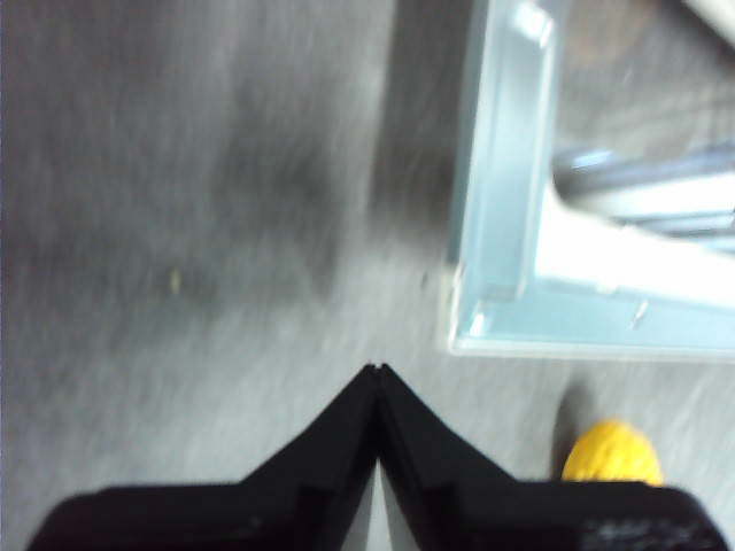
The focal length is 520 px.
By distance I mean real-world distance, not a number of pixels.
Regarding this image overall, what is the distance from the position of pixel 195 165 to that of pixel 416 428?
0.09 metres

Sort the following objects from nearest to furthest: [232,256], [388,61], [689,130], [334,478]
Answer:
[334,478] → [232,256] → [388,61] → [689,130]

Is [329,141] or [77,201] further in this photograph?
[329,141]

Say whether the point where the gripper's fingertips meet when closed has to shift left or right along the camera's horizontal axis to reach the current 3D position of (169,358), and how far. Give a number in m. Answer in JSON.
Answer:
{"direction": "left", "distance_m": 0.057}

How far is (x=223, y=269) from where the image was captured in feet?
0.48

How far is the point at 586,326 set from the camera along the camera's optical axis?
164 millimetres

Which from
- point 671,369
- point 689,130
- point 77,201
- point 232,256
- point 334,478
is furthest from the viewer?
point 671,369

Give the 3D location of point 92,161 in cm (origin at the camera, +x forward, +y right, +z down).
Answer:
(12.6, -6.8, -2.8)

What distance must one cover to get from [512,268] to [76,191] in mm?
112

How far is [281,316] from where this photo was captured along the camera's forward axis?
0.16 meters

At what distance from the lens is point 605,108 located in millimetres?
238

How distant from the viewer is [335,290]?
169 mm

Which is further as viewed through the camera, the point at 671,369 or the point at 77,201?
the point at 671,369

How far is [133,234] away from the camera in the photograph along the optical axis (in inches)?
5.23

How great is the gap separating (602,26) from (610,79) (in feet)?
0.07

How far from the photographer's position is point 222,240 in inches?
5.75

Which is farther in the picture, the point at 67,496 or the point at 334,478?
the point at 67,496

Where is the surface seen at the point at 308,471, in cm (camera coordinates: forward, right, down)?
(8.2, -1.1, 3.0)

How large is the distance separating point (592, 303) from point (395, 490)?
0.326 ft

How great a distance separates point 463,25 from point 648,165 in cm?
13.5

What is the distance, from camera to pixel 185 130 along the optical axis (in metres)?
0.14

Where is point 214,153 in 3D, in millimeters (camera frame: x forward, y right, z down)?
(142, -44, -34)

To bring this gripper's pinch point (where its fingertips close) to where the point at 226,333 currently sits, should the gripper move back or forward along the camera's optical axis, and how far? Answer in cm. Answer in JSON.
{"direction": "forward", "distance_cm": 2.6}

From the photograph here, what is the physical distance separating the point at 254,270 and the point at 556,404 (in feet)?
0.53

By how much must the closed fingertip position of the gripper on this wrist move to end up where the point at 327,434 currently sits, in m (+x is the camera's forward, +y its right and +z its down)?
(-0.030, -0.010, -0.001)

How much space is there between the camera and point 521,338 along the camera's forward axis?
147 mm

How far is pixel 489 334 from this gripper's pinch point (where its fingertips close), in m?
0.04
